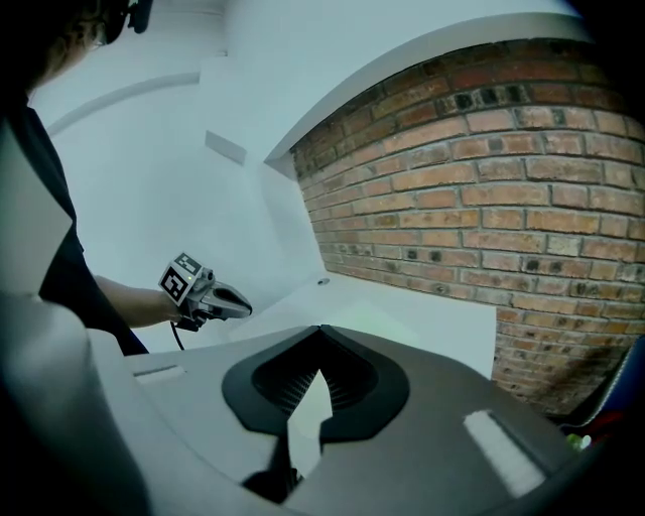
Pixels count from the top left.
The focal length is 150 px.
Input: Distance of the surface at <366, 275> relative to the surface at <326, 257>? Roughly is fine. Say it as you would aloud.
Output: Twenty-six centimetres.
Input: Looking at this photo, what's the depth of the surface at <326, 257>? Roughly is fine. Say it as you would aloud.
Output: Eighty-five centimetres.
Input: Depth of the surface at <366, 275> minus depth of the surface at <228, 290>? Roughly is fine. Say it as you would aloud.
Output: Thirty-six centimetres.
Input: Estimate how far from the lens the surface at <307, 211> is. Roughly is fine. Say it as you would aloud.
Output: Seventy-nine centimetres.
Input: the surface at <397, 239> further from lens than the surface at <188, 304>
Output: Yes.
